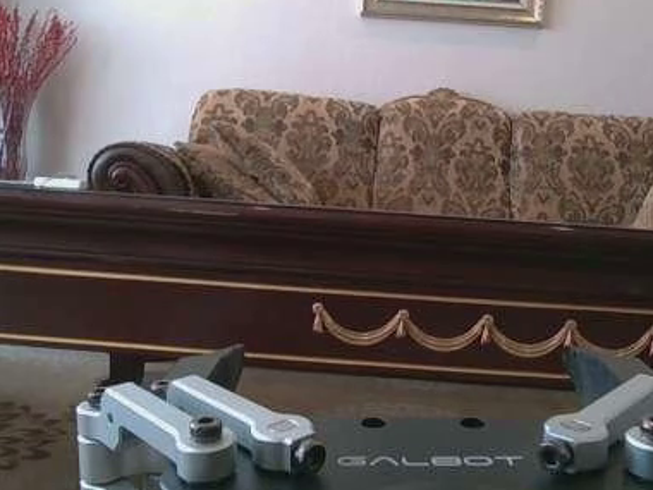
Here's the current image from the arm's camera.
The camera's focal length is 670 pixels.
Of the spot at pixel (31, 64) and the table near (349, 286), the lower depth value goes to the table near (349, 286).
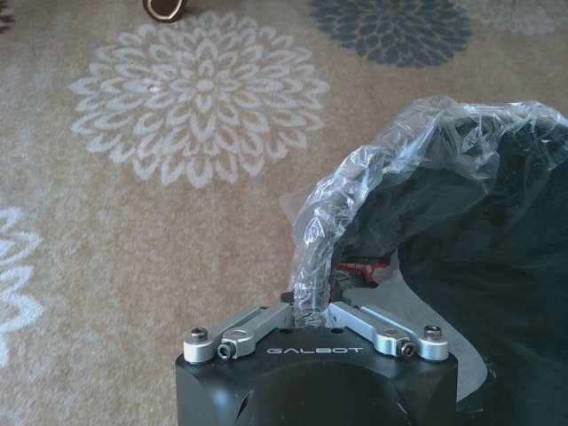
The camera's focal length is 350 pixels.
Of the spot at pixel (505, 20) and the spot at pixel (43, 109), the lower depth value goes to the spot at pixel (43, 109).
